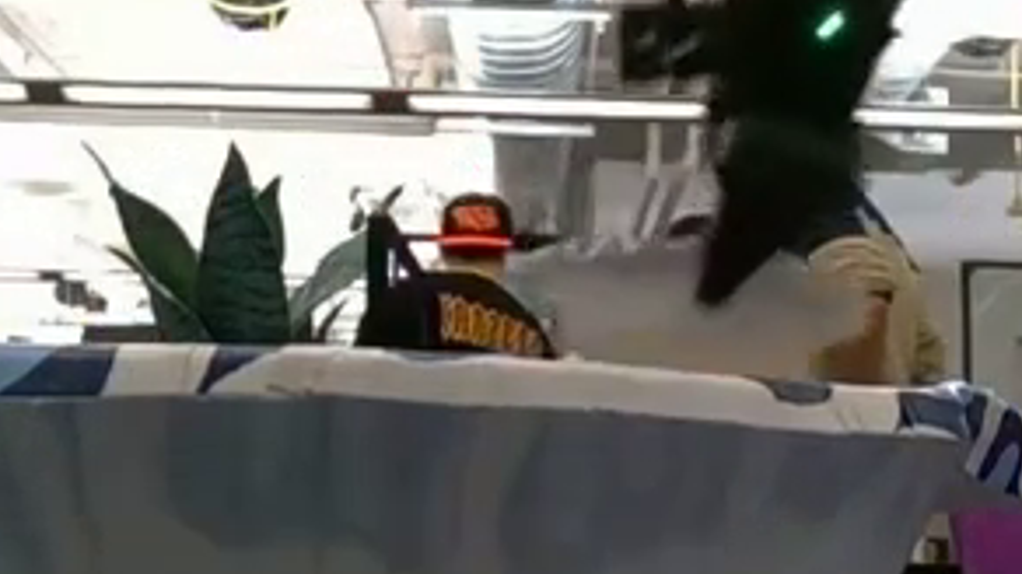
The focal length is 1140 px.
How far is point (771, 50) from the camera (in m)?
0.471
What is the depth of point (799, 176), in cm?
42.2
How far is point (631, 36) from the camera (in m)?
0.457
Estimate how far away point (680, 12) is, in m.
0.452
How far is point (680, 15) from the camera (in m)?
0.452
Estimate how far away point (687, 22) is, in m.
0.453
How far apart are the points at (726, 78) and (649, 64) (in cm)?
3.5
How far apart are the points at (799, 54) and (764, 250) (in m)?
0.087
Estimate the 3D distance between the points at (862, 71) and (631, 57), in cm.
9.9
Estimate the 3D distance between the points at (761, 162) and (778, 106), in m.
0.067
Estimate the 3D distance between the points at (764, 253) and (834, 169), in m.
0.096
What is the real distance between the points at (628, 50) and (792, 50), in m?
0.068
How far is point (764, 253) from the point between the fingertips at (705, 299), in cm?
4.1
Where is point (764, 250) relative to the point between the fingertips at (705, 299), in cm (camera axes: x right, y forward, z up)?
2.3, -3.0, 1.9
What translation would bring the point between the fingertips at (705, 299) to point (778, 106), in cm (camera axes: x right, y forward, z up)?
2.2, -6.7, 7.3
